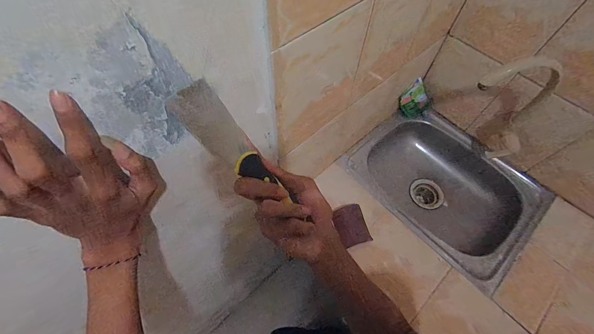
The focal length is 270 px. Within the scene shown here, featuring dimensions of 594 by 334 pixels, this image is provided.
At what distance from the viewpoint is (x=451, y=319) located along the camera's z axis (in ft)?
1.96

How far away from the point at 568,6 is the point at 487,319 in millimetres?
661

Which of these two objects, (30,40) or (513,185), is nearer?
(30,40)

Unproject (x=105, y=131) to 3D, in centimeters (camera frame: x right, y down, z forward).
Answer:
(-17.8, -3.3, 25.4)

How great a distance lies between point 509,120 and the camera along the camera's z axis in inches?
29.59

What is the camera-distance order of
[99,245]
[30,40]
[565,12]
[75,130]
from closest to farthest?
[30,40] → [75,130] → [99,245] → [565,12]

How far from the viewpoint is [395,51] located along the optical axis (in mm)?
576

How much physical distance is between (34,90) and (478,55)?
2.822 feet

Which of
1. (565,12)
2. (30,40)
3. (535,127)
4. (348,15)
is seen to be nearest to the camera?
(30,40)

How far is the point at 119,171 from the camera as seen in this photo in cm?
26.7

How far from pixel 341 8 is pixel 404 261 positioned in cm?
57.2

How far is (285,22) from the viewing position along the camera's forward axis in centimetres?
30.5

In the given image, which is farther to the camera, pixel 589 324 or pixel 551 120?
pixel 551 120

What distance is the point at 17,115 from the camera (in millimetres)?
193

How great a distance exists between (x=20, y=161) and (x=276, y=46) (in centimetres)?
25.7

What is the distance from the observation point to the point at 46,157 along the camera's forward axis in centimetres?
21.1

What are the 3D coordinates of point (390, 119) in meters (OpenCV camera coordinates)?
(0.320, -0.162, 0.933)

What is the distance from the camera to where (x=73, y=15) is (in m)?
0.18

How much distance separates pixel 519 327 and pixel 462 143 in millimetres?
497

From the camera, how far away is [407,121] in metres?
0.92

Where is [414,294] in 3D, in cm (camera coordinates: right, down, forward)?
(27.0, 29.1, 62.5)

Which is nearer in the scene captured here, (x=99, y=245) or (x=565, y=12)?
(x=99, y=245)

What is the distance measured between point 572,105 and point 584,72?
0.233 ft
